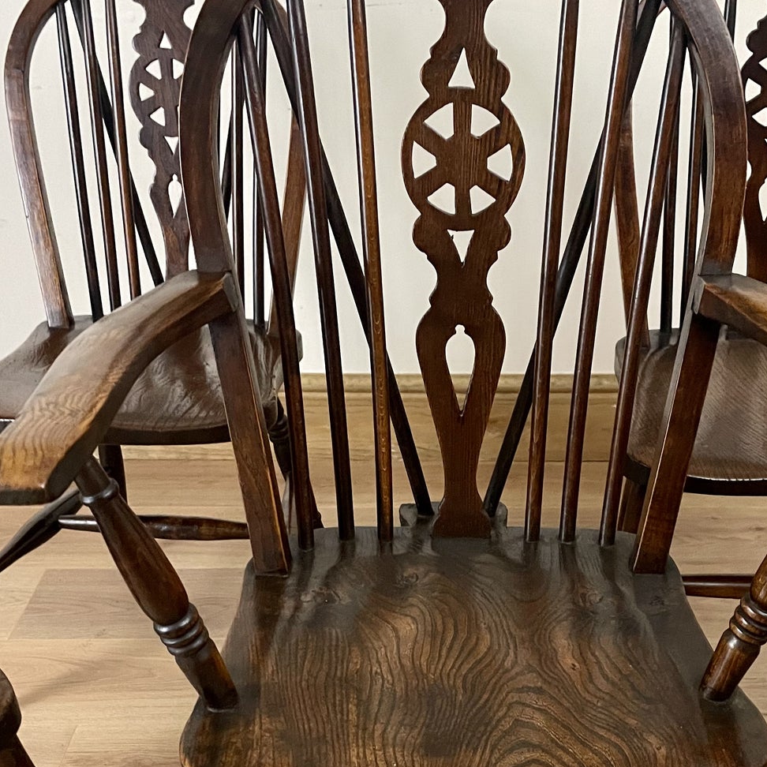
Query: Can you tell me which is farther away, the surface at 18,461 or the pierced wooden splat at 462,194?
Result: The pierced wooden splat at 462,194.
Query: Please report the distance between the lens and the elm seat at 469,697. I need it in metres.
Result: Around 1.36 meters.
Query: Let me know the depth of the surface at 258,668. I need it in metres.
Result: Around 1.39 meters.
Query: Compute the depth of the surface at 270,668 in camera coordinates. I need it in metres.
Result: Around 1.39 meters.
Query: Are the camera and the surface at 494,718 separated by more than 2 meters? (yes/no)
Result: No.
Query: Measure the straight-line distance from the surface at 270,668 to the elm seat at 469,697. I need it in metres.
Result: Around 0.18 meters.
Query: For the log: distance between the surface at 494,718 and the pierced wooden splat at 462,194 (metres)?
Result: Around 0.49 meters.
